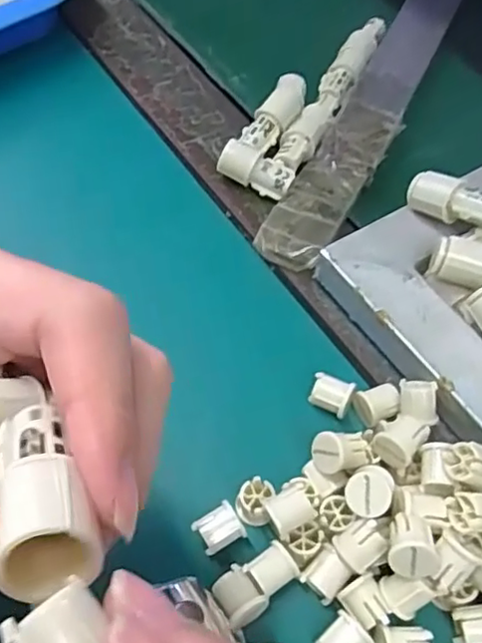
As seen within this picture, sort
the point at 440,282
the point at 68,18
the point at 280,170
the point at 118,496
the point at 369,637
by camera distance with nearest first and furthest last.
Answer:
the point at 118,496
the point at 369,637
the point at 440,282
the point at 280,170
the point at 68,18

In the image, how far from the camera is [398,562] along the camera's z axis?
0.712 feet

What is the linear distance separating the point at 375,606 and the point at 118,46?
361mm

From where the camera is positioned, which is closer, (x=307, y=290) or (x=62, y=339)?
(x=62, y=339)

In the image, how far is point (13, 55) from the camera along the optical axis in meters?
0.401

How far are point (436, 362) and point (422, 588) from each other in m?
0.091

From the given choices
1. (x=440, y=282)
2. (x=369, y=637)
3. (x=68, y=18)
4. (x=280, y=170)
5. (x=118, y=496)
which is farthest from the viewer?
(x=68, y=18)

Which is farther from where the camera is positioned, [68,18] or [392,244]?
[68,18]

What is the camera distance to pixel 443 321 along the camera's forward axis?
27.6 cm

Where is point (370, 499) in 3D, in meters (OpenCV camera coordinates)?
(0.047, 0.065, 0.228)

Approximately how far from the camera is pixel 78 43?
0.408 m

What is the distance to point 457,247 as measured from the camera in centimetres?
27.5

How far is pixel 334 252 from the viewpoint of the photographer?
11.66 inches

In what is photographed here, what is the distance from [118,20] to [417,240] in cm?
26.2

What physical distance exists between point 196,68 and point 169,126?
0.062 meters

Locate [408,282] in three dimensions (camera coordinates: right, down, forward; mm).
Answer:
(75, -17, 287)

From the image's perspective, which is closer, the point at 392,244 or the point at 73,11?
the point at 392,244

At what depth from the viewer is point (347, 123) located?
36.2 cm

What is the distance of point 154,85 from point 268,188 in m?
0.117

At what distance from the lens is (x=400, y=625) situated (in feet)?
0.736

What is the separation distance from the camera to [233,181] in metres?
0.343

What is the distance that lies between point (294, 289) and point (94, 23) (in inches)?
9.43

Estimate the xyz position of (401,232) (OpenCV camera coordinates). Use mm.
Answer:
(75, -41, 303)
